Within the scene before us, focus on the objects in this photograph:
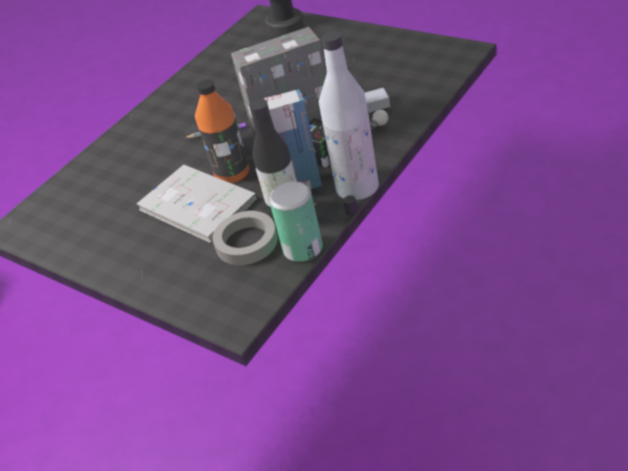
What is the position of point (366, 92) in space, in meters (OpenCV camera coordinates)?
(0.104, -0.283, 1.606)

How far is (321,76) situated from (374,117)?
135 mm

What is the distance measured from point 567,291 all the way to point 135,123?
125.0 cm

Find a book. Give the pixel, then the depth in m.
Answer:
[195, 201], 1.460 m

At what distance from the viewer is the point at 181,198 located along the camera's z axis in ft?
4.834

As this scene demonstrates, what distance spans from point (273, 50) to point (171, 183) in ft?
1.023

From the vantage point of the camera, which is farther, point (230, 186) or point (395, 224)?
point (395, 224)

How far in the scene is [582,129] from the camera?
2.716m

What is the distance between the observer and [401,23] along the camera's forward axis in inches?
134.84

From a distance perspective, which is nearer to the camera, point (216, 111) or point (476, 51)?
point (216, 111)

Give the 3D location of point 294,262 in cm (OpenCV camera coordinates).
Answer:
(-3.1, 4.4, 132.5)

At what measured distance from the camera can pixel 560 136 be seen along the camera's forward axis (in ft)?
8.874

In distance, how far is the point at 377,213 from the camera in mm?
2582

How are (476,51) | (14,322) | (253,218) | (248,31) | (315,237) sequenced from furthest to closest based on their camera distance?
1. (14,322)
2. (248,31)
3. (476,51)
4. (253,218)
5. (315,237)

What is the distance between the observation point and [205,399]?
2.160 m

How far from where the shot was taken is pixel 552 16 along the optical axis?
128.44 inches

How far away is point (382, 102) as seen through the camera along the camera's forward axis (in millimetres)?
1586

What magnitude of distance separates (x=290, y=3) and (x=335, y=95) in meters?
0.645
